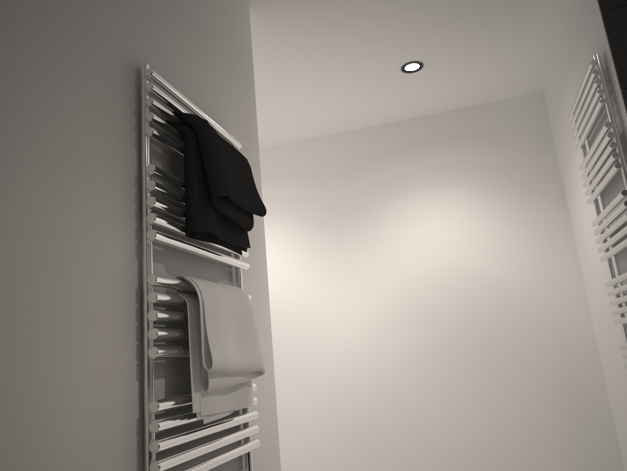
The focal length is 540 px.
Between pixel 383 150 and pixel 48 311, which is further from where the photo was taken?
pixel 383 150

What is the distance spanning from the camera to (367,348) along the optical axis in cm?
291

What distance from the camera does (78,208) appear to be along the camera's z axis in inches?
36.9

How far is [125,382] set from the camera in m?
0.99

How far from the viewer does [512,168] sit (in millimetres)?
2898

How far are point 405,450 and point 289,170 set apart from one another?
166 cm

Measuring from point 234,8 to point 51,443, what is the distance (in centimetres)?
150

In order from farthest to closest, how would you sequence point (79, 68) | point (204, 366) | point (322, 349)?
1. point (322, 349)
2. point (204, 366)
3. point (79, 68)

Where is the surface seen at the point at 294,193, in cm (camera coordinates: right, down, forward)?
(-11, -14, 323)

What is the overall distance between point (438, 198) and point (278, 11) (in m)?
1.40

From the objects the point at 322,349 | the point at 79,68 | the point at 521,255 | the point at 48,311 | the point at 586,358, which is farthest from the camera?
the point at 322,349

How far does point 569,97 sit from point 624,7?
2.13 feet

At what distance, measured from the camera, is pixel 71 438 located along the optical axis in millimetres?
839

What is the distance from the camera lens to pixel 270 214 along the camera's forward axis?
10.6ft

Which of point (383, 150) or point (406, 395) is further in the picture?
point (383, 150)

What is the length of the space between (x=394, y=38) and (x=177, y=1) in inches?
44.8

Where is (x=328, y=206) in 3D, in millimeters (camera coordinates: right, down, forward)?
(87, -65, 3150)

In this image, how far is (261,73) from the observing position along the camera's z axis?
249 cm

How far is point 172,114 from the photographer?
48.3 inches

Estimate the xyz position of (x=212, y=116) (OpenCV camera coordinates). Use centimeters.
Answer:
(-29, -29, 155)

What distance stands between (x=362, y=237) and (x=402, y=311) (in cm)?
46

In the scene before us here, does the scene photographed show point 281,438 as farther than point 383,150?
No

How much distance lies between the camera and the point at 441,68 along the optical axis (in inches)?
102
